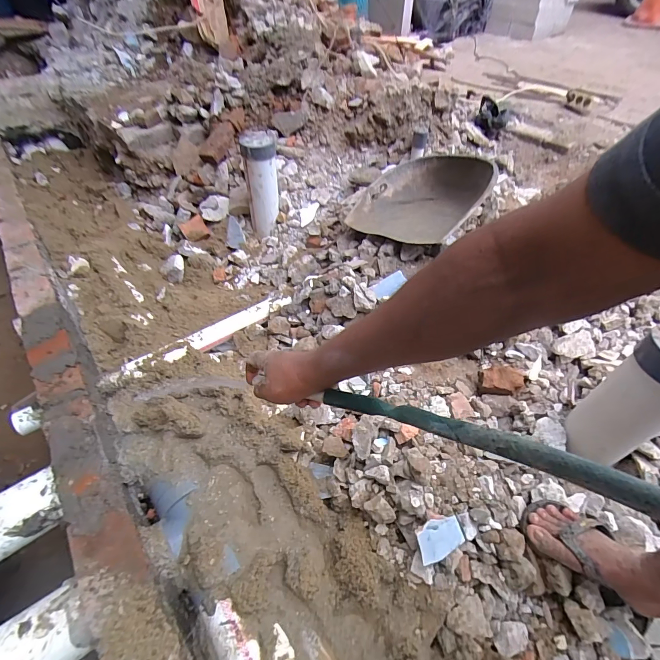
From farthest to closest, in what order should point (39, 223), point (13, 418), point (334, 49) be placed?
point (334, 49), point (39, 223), point (13, 418)

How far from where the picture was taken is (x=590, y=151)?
56.78 inches

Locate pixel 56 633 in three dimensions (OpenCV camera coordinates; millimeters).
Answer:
(-426, 472, 552)

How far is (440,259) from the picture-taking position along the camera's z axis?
281 mm

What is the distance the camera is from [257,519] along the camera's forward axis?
0.684 meters

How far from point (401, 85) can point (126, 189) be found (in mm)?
1340

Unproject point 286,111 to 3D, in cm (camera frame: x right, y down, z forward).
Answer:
(-18.0, -90.9, 147.9)

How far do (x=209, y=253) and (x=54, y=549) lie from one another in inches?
40.74

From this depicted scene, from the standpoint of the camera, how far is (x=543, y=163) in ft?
4.834

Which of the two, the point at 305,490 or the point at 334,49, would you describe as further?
the point at 334,49

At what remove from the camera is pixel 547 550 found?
1.922 feet

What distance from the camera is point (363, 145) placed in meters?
1.517

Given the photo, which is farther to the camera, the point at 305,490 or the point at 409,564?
the point at 305,490

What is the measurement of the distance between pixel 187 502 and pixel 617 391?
82.2 centimetres

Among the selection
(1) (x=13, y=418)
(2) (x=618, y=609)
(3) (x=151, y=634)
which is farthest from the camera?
(1) (x=13, y=418)

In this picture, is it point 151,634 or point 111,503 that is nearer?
point 151,634

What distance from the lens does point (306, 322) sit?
105.1 cm

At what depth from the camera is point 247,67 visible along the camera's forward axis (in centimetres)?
174.6

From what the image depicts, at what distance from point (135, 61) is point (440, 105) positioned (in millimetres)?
1841

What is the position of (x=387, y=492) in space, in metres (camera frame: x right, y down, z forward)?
(0.110, 0.309, 0.675)

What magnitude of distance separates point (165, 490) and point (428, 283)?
27.23 inches

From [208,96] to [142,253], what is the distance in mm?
788

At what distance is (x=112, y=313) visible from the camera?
1173mm
